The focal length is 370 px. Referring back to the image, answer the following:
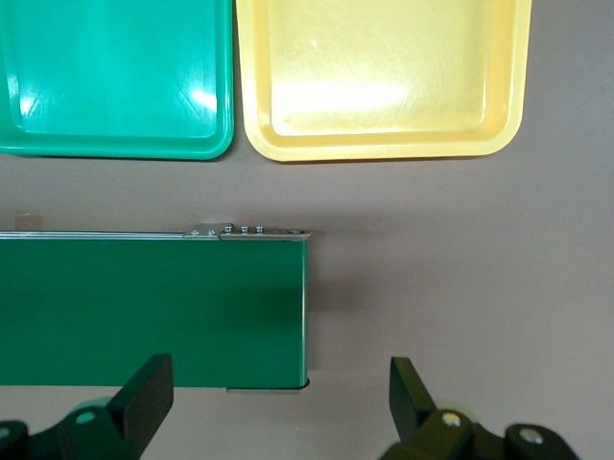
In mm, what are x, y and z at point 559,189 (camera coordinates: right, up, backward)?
(266, 45, -390)

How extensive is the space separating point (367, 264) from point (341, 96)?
17.9 cm

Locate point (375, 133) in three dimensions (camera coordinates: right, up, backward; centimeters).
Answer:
(6.8, 10.1, -38.0)

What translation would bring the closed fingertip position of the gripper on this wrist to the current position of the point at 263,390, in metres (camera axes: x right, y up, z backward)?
(-0.035, -0.099, -0.206)

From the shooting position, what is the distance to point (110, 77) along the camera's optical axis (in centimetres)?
37.1

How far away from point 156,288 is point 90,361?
0.336ft

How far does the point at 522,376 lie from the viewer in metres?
0.435

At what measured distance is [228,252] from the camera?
33.8 centimetres

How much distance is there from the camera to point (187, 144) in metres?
0.371

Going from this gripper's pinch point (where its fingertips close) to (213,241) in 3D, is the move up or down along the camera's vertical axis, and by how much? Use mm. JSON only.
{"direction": "up", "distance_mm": 51}

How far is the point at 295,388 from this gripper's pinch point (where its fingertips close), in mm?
226

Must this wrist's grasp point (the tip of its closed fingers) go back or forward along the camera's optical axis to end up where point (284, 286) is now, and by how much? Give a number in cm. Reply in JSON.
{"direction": "forward", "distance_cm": 18.3}

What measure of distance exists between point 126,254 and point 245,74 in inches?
7.86

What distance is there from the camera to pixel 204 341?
35.5 centimetres

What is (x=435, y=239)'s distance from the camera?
1.319 feet

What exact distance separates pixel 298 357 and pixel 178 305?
125 mm

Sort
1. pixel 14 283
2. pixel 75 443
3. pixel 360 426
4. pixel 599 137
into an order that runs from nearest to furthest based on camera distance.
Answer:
pixel 75 443, pixel 14 283, pixel 599 137, pixel 360 426

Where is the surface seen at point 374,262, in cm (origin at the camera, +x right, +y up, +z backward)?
(7.2, -3.3, -40.8)

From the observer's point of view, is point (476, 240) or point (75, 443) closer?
point (75, 443)

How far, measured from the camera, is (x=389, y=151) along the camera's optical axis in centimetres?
36.2

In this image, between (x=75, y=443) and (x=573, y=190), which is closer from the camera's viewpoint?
(x=75, y=443)

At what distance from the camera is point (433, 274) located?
0.410 metres

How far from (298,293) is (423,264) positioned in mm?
149

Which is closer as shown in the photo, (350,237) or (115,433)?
(115,433)

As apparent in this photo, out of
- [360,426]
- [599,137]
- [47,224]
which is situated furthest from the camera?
[360,426]

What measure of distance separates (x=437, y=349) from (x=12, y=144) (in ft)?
1.643

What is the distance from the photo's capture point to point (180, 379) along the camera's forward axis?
360mm
